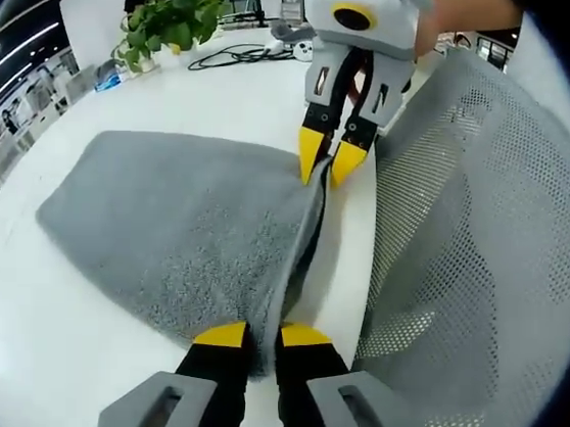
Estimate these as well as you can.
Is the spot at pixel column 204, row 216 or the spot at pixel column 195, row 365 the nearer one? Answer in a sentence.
Of the spot at pixel column 204, row 216 and the spot at pixel column 195, row 365, the one in front from the camera's view is the spot at pixel column 195, row 365.
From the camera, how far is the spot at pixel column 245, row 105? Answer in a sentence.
The estimated depth of the spot at pixel column 245, row 105 from the camera is 29.0 cm.
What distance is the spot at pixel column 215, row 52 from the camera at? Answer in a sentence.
The spot at pixel column 215, row 52 has a depth from the camera of 58.3 cm.
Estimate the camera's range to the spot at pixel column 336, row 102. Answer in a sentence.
The spot at pixel column 336, row 102 appears at a camera distance of 16.8 cm.
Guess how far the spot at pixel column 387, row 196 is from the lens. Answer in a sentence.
The spot at pixel column 387, row 196 sits 19.4 cm from the camera.
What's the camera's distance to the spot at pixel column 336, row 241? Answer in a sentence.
The depth of the spot at pixel column 336, row 241 is 16.1 cm.
